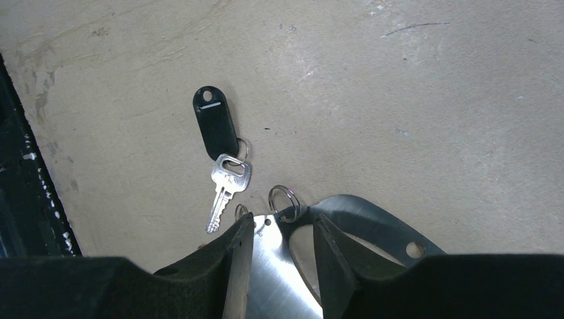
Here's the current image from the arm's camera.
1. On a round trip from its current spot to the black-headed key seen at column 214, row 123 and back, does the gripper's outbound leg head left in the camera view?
yes
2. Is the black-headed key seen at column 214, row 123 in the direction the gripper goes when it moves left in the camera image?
yes
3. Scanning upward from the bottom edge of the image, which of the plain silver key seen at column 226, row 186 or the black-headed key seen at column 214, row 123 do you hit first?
the plain silver key
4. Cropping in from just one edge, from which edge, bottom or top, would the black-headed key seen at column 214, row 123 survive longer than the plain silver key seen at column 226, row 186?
bottom
